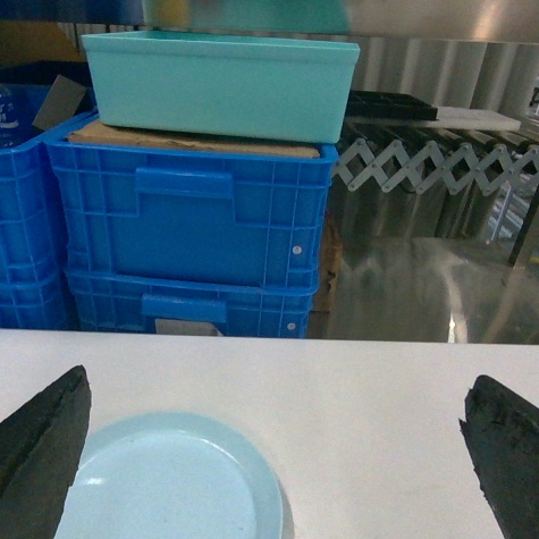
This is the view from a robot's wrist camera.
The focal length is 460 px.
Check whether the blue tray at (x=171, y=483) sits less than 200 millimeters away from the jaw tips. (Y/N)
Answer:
N
